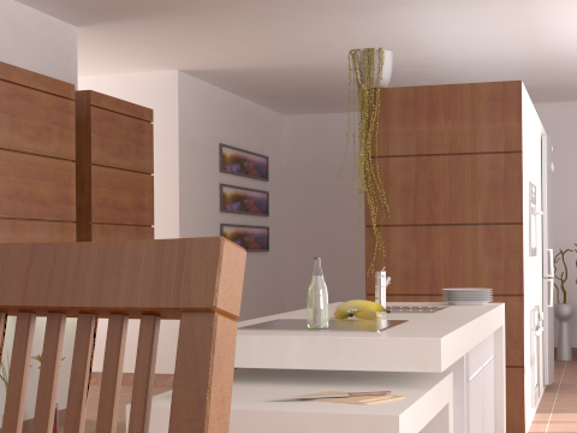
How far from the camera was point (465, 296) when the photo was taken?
4927 millimetres

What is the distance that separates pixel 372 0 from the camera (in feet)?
20.3

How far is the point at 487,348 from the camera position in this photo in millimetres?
4700

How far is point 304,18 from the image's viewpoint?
6.65 m

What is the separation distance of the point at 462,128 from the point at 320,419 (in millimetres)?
3671

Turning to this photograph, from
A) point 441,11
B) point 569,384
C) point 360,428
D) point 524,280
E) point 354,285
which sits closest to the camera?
point 360,428

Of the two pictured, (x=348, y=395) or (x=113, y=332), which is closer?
(x=113, y=332)

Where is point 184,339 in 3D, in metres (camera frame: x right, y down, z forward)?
(-0.08, 0.09, 0.78)

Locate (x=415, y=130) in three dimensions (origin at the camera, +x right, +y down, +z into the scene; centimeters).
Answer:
(73, -49, 616)

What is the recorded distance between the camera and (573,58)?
815 centimetres

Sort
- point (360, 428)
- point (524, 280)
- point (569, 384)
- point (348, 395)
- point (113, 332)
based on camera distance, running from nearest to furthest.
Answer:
point (113, 332)
point (360, 428)
point (348, 395)
point (524, 280)
point (569, 384)

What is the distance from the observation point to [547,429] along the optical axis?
6226mm

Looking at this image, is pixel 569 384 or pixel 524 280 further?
pixel 569 384

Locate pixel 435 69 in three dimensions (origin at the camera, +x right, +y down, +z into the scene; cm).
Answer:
(117, -117, 855)

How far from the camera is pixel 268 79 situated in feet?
29.4

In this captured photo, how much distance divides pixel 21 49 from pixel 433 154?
2444 mm

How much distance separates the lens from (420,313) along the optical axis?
4.32 m

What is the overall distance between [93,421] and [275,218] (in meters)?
4.61

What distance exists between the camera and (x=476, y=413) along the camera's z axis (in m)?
4.26

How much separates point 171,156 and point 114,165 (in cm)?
201

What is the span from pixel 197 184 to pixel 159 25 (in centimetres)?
222

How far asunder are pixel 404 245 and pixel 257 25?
177 centimetres

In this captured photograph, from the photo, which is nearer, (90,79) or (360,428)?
(360,428)
